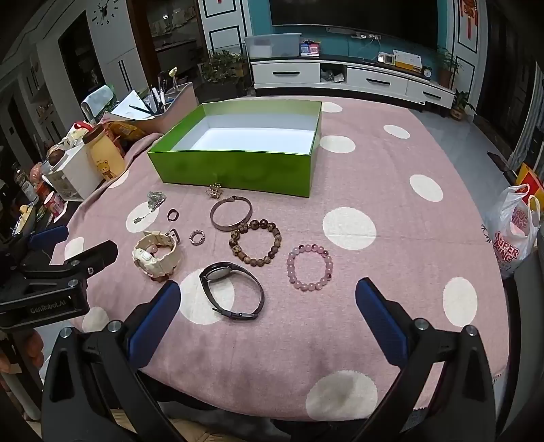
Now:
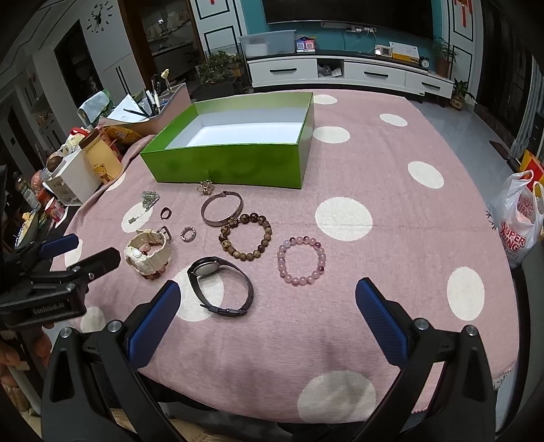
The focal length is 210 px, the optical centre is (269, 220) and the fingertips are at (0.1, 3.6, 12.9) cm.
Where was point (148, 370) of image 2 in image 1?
[156, 372]
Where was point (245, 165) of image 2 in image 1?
[255, 171]
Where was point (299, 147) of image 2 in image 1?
[311, 158]
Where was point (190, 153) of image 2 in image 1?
[199, 156]
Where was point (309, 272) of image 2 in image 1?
[317, 279]
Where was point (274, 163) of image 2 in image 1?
[284, 170]
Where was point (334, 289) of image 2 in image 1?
[340, 295]
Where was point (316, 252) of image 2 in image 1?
[323, 260]
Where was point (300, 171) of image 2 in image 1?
[309, 181]
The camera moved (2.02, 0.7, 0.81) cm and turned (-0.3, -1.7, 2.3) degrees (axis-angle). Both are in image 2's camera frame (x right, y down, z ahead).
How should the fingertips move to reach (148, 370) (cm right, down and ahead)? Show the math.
Same point in image 1: (156, 372)
Lens distortion: too large to triangulate
Estimated depth ≈ 16.0 cm
Right of the camera ≈ -13.5 cm
Down from the camera ≈ 16.8 cm
From the fingertips = (right, down, depth) - fingertips = (-13.5, 16.8, 16.0) - (0.1, 3.6, 12.9) = (-13.6, 13.2, 3.1) cm
Would the fingertips close on that exact spot? no
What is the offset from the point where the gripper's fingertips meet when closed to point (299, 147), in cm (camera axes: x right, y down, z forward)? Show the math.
Same point in image 1: (311, 158)
Lens distortion: small
Corrected for the turn = (311, 158) rotated by (0.3, 1.7, -2.3) degrees = (315, 155)
Parallax in x = 315 - 299 = 16 px
Pixels from centre = 315 - 269 = 46 px
Depth = (focal length * move right - pixels from centre * move ahead) / parallax = (210 * 2.02 - 46 * 0.81) / 16 = (424.2 - 37.26) / 16 = 386.94 / 16 = 24.2 cm
Right of the camera ≈ 3.6 cm
Down from the camera ≈ -9.0 cm
From the fingertips = (right, down, depth) - fingertips = (3.6, -9.0, 24.2) - (0.1, 3.6, 12.9) = (3.5, -12.6, 11.3) cm
Would the fingertips close on that exact spot? no
